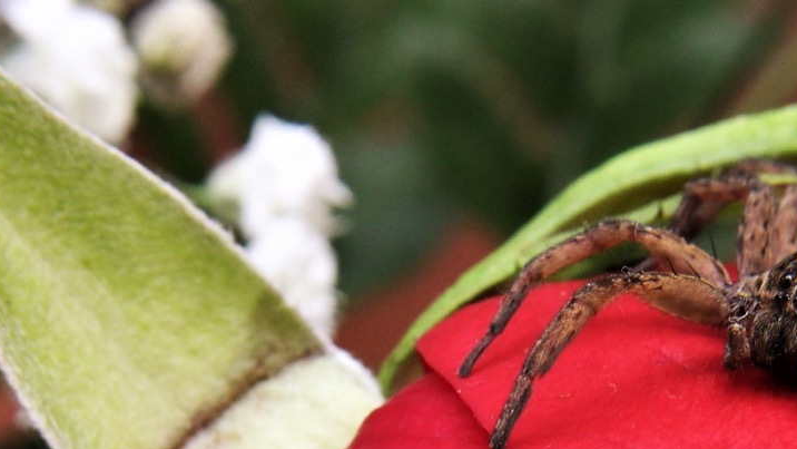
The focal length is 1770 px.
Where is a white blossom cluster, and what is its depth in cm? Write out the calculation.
Pixel: (287, 214)
Endpoints: (263, 115), (324, 337)
Apparent span = √((324 − 263)² + (337 − 115)²) = 230 px
Real span ≈ 1.6 cm
Distance from the camera = focal length × real span / apparent span = 1770 × 1.6 / 230 = 12.3 cm
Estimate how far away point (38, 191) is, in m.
0.09
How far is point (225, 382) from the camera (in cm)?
9.5
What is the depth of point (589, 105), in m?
0.16
